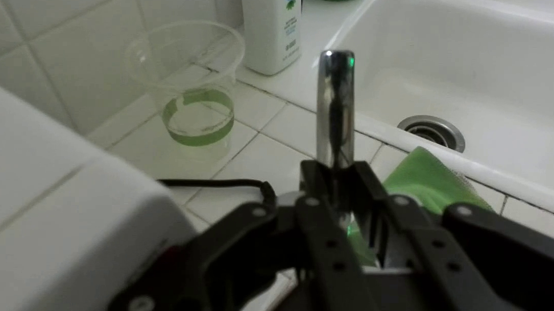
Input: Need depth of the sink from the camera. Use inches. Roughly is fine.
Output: 26 in
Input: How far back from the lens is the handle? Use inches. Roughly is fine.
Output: 6 in
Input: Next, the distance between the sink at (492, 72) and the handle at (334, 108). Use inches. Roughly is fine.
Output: 25 in
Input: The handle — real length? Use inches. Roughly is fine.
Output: 2 in
